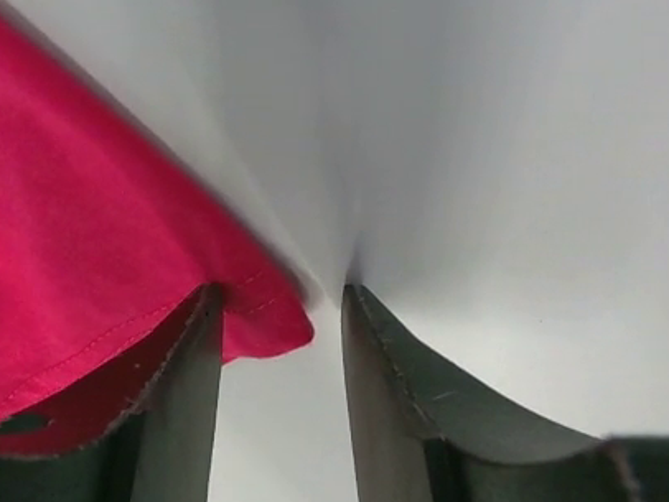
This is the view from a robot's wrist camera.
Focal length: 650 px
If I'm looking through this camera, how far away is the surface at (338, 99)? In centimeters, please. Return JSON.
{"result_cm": 13.3}

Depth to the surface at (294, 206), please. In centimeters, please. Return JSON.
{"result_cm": 14.9}

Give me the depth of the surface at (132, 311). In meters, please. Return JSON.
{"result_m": 0.155}

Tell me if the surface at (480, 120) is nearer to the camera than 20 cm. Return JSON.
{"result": true}

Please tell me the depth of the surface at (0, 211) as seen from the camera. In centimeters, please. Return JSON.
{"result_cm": 13.8}

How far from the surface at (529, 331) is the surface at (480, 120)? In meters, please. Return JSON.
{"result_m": 0.064}

